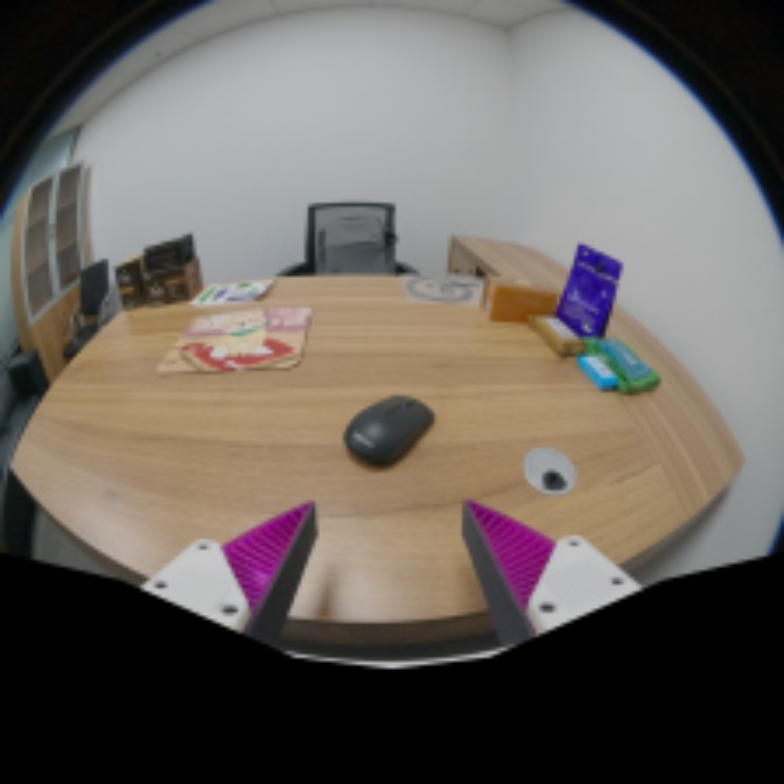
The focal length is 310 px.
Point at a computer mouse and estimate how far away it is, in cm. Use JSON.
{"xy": [386, 432], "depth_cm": 29.4}
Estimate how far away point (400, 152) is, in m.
1.375
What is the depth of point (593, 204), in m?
0.863
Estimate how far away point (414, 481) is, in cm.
28.6
